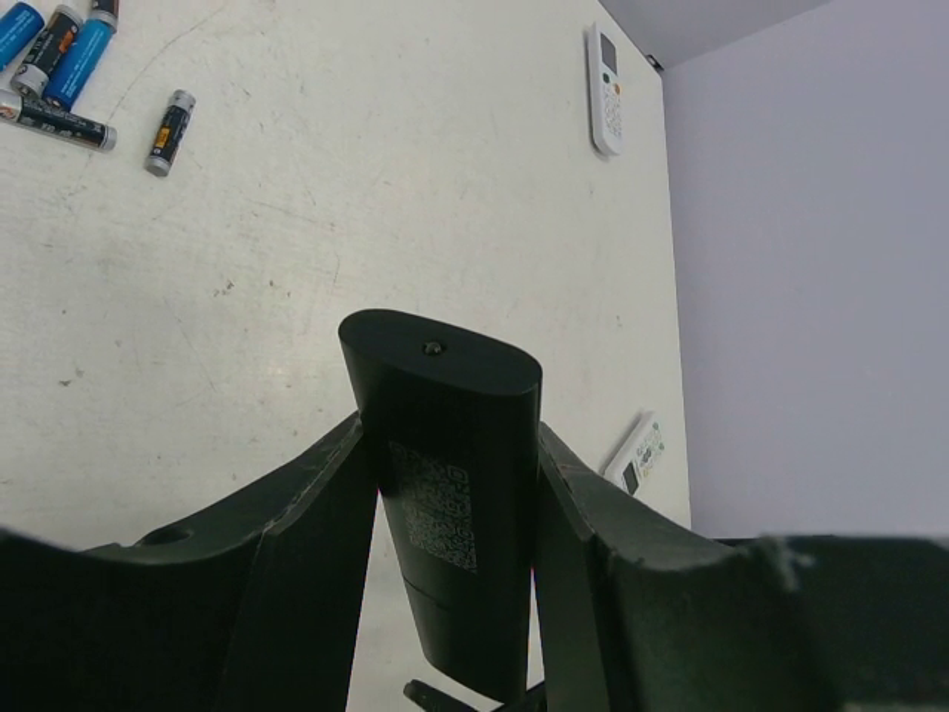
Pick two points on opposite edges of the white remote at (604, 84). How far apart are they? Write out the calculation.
True size ~ 13.6 cm
Edges: (601, 32), (609, 154)
Size in the image = sqrt((609 - 601)**2 + (154 - 32)**2) = 122 px
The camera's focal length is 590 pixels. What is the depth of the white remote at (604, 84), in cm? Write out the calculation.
Depth = focal length * true size / size in the image = 590 * 13.6 / 122 = 65.8 cm
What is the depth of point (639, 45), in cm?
80.9
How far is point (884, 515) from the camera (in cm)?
64.1
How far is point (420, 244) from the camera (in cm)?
39.8
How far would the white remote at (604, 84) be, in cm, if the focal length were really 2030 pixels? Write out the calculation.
Depth = focal length * true size / size in the image = 2030 * 13.6 / 122 = 226.3 cm
